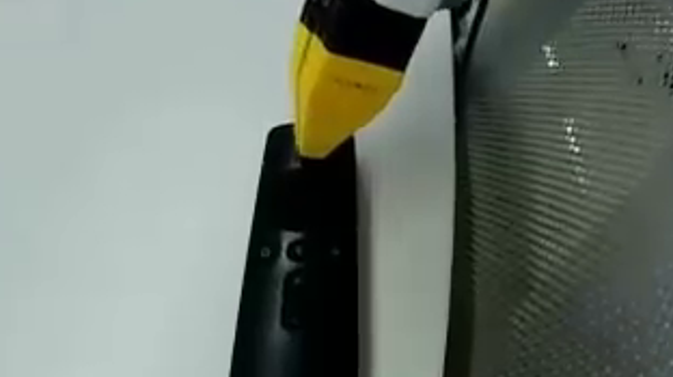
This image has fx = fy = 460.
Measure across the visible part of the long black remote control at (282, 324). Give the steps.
Real size ≈ 3.8 cm
Edge pixels: (238, 319), (360, 334)
Size in pixels = sqrt((360 - 238)^2 + (334 - 319)^2) = 123 px
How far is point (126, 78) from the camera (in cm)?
24.6
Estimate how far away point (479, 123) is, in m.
0.218
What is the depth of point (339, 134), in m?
0.153
